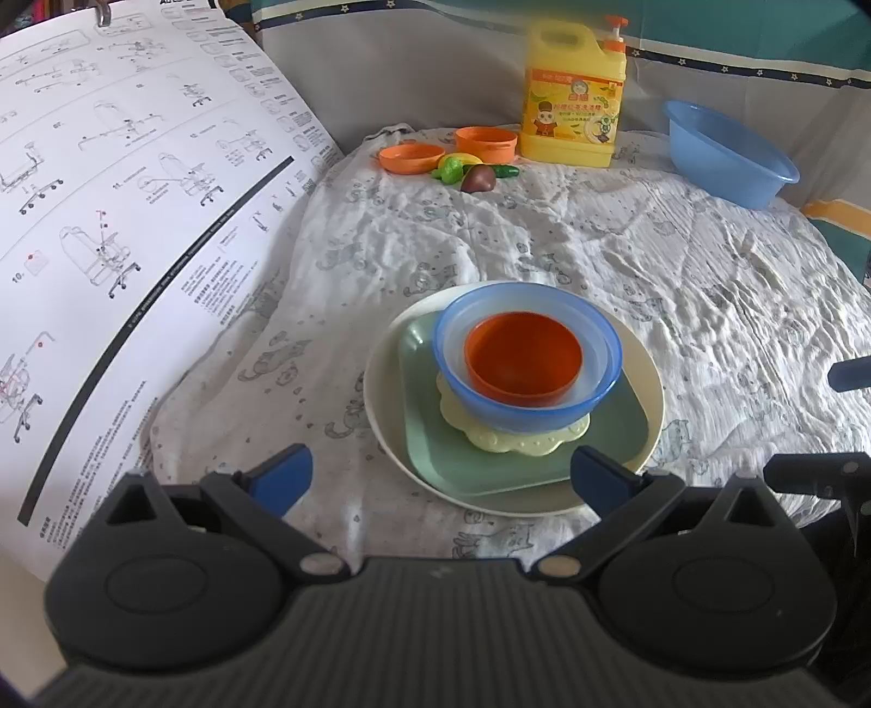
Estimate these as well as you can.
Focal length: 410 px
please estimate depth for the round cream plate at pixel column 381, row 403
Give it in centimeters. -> 24.1 cm
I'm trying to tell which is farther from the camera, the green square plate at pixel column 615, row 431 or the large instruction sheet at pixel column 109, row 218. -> The large instruction sheet
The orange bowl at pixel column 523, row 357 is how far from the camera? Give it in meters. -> 0.235 m
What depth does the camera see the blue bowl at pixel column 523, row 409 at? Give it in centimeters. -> 19.0 cm
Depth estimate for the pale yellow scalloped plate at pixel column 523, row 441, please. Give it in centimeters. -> 21.5 cm
